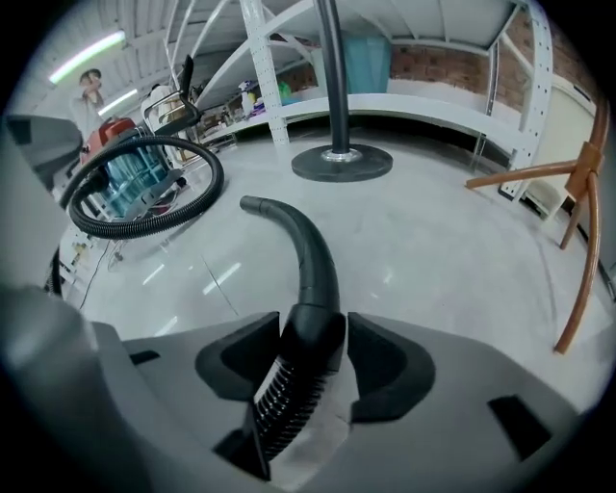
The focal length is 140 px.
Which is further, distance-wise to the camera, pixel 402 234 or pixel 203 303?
pixel 402 234

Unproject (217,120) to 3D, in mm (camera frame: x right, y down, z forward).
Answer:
(-1248, -1636, 1418)

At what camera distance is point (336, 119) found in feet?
1.021

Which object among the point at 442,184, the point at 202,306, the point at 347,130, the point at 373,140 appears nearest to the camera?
the point at 202,306

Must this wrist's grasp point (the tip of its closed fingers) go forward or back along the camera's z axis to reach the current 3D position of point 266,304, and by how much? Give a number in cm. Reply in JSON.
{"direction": "forward", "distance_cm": 4.7}

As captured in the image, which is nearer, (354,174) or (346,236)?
(346,236)

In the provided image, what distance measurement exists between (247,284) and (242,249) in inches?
2.63

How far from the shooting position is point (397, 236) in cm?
19.1

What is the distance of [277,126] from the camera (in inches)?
25.02

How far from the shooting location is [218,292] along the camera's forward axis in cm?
17.3

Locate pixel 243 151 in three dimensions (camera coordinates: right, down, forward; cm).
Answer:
(-42.1, -58.0, 79.6)

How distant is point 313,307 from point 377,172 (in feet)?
1.098

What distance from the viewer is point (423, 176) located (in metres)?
0.297

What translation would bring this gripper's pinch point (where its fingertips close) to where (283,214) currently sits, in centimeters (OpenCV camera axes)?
(-2.7, -8.9, 7.5)

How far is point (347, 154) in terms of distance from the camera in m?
0.365

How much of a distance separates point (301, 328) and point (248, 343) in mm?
38

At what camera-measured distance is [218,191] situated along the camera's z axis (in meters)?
0.378

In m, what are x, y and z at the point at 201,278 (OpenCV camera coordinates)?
(-0.167, 0.056, 0.192)

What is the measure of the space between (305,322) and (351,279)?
8.3 centimetres

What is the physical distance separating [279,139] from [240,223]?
67.4 cm

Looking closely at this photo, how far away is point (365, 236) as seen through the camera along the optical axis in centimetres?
20.0

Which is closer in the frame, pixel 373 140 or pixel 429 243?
pixel 429 243

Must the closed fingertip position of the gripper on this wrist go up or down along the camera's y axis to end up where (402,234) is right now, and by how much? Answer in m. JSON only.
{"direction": "up", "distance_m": 0.065}

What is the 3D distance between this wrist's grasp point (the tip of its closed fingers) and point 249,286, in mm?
97

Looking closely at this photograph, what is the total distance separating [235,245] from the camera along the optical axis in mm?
230

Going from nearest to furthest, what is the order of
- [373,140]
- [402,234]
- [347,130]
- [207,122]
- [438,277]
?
1. [438,277]
2. [402,234]
3. [347,130]
4. [373,140]
5. [207,122]

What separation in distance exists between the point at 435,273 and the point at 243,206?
348 mm
